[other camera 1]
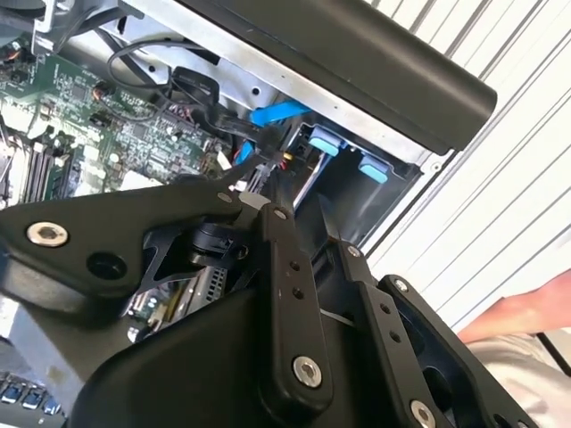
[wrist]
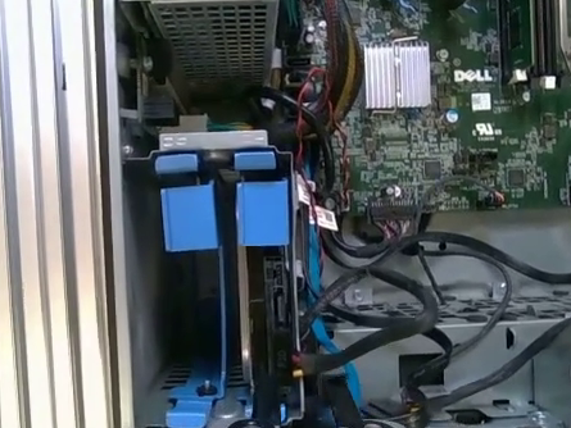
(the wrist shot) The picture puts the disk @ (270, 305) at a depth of 0.210 m.
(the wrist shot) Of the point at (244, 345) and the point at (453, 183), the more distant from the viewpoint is the point at (453, 183).
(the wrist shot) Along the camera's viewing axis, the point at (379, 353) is 0.267 m out.
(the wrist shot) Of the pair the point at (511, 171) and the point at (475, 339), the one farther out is the point at (511, 171).
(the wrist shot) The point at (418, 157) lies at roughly 0.355 m from the camera.
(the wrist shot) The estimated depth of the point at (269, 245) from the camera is 0.206 m.
